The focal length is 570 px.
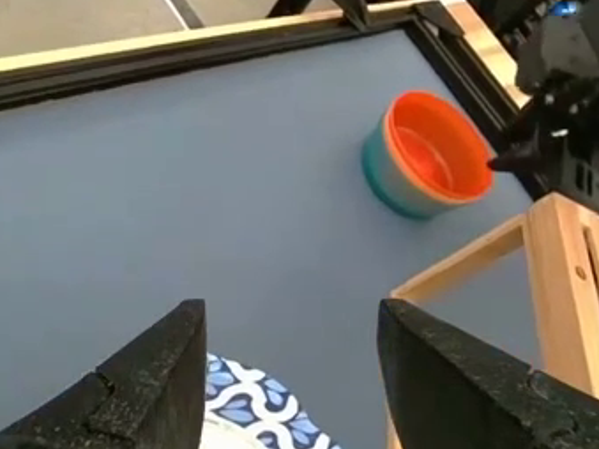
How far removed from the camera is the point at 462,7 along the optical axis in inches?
33.68

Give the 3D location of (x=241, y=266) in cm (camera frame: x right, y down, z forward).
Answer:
(-4.6, 3.2, 43.9)

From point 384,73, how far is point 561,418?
0.64 meters

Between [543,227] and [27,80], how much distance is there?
1.220 feet

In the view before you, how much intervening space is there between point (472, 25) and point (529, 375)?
84.9 cm

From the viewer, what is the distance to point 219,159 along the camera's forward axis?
479 millimetres

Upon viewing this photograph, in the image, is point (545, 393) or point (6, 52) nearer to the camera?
point (545, 393)

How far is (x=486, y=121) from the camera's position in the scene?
2.352 ft

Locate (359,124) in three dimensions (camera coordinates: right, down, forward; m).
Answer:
(0.060, -0.103, 0.600)

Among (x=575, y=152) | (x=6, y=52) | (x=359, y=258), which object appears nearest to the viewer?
(x=575, y=152)

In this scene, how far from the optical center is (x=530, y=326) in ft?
1.91

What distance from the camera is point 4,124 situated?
390mm

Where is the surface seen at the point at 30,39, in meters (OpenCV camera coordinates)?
(-0.736, -0.506, 1.496)

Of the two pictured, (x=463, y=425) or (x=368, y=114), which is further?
(x=368, y=114)

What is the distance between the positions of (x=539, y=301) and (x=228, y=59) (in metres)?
0.35

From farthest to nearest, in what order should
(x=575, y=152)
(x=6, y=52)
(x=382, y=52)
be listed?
1. (x=6, y=52)
2. (x=382, y=52)
3. (x=575, y=152)

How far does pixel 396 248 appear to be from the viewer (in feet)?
1.76

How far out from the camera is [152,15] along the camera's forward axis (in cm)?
179.7

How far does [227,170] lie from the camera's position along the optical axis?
0.48m

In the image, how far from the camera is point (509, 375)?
0.08 metres

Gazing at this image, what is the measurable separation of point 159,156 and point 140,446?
16.10 inches

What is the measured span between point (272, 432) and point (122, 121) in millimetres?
266

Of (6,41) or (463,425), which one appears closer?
(463,425)
